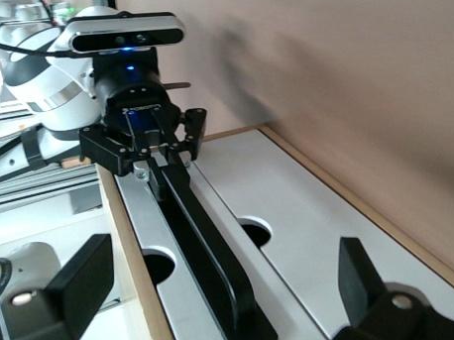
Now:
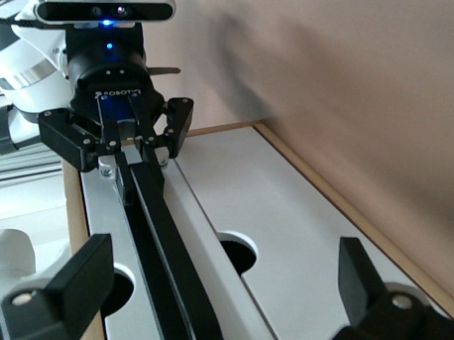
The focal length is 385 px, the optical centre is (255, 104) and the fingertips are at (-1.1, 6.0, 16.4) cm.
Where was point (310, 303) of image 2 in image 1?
[318, 265]
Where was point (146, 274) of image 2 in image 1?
[184, 252]
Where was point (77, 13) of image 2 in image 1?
[104, 42]
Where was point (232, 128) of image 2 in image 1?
[240, 132]
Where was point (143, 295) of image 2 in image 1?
[184, 268]
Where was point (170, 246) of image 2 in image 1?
[205, 228]
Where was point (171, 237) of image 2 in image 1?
[205, 221]
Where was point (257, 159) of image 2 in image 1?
[264, 156]
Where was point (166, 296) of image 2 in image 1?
[203, 266]
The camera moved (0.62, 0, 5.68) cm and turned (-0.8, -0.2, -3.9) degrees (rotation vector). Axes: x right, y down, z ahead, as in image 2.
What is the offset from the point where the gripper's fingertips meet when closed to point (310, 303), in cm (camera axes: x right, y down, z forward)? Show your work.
Match in image 1: (318, 265)
Lens distortion: small
With the camera's turn undone = (318, 265) rotated by (0.8, 0.2, 3.9) degrees = (308, 263)
Disparity in y = 263 - 303 = -40 px
Pixels from centre = 263 - 104 = 159 px
Depth = (focal length · move down - pixels from centre · move ahead) / disparity = (385 · 0 - 159 · 5.68) / (-40) = (0 - 903.12) / (-40) = -903.12 / (-40) = 22.6 cm
Right of the camera = (x - centre x) · depth / focal length = (310 - 255) · 22.6 / 385 = 3.2 cm
Down from the camera = (y - centre y) · depth / focal length = (303 - 104) · 22.6 / 385 = 11.7 cm
From the fingertips = (right, down, depth) - fingertips = (3.2, 11.7, 22.6) - (-1.1, 6.0, 16.4) = (4.3, 5.7, 6.2) cm
Would the fingertips close on that exact spot? no
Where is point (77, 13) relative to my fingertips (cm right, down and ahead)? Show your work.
Match in image 1: (104, 42)
Lens distortion: small
With the camera's turn undone = (104, 42) rotated by (0.8, 0.2, 3.9) degrees = (110, 26)
Disparity in x = 110 - 77 = 33 px
Pixels from centre = 110 - 255 = -145 px
Depth = (focal length · move right - pixels from centre · move ahead) / disparity = (385 · 0.62 - (-145) · 5.68) / 33 = (238.7 - (-823.6)) / 33 = 1062.3 / 33 = 32.2 cm
Right of the camera = (x - centre x) · depth / focal length = (77 - 255) · 32.2 / 385 = -14.9 cm
Down from the camera = (y - centre y) · depth / focal length = (13 - 104) · 32.2 / 385 = -7.6 cm
From the fingertips = (right, down, depth) - fingertips = (-14.9, -7.6, 32.2) - (-1.1, 6.0, 16.4) = (-13.8, -13.6, 15.8) cm
Would the fingertips close on that exact spot? no
